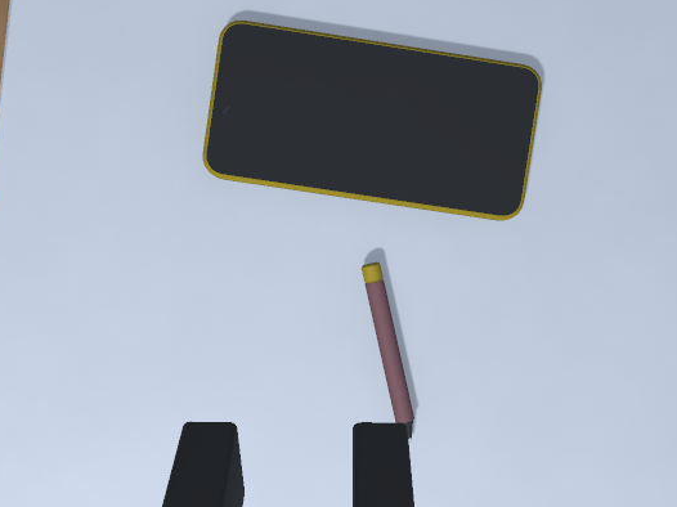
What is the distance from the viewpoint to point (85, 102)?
0.341 m

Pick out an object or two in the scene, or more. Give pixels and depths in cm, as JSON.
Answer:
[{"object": "pen", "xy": [388, 345], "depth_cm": 33.8}, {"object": "phone", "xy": [371, 121], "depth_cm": 33.7}]

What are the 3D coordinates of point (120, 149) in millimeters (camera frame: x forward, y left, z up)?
(342, 102, 48)

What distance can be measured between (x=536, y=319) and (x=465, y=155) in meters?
0.086

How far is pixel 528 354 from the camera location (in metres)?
0.350

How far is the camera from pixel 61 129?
341mm

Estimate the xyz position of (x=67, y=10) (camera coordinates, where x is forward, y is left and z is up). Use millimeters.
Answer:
(340, 125, 112)

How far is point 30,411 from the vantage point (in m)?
0.342

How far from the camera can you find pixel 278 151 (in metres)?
0.336

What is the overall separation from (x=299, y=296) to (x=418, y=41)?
0.133 meters

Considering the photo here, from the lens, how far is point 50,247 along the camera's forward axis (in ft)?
1.120

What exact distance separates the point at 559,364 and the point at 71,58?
272 mm

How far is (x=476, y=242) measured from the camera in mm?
348

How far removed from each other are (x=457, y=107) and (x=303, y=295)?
113 millimetres

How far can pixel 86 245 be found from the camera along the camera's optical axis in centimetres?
34.2
